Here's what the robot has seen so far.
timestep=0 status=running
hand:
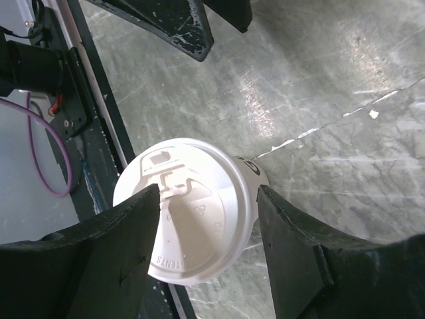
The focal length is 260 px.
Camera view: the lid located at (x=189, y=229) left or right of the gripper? left
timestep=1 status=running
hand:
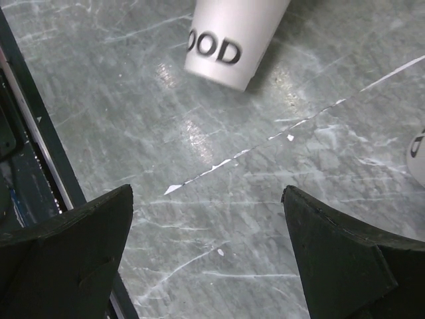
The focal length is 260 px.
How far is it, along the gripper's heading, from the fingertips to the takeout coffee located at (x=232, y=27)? 125 millimetres
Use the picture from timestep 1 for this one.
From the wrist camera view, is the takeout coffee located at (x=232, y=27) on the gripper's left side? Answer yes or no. no
